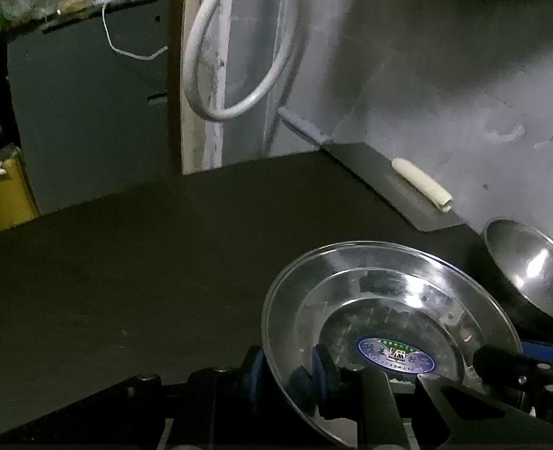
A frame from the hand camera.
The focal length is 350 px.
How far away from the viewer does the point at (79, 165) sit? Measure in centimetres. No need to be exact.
85 centimetres from the camera.
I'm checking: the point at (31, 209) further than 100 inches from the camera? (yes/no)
No.
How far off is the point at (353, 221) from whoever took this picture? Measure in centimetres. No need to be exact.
Around 32 centimetres.
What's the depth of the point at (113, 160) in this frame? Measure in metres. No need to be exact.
Maybe 0.91 metres.
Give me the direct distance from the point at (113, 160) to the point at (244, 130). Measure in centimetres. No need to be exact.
I'd say 48 centimetres.
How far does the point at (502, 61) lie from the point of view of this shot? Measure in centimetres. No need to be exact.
It's roughly 26 centimetres from the lens.
